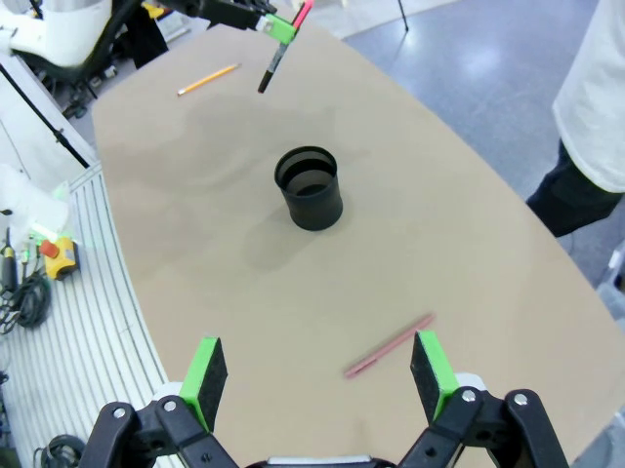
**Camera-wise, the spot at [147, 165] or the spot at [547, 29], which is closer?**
It looks like the spot at [147, 165] is nearer.

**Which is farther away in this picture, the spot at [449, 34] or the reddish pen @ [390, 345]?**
the spot at [449, 34]

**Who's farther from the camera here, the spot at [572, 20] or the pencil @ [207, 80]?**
The spot at [572, 20], I'd say.

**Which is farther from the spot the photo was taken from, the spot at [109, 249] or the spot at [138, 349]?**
The spot at [109, 249] sits farther back.

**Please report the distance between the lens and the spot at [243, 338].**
It's 47.2 cm away.

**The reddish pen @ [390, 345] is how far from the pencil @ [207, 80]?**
approx 66.4 cm

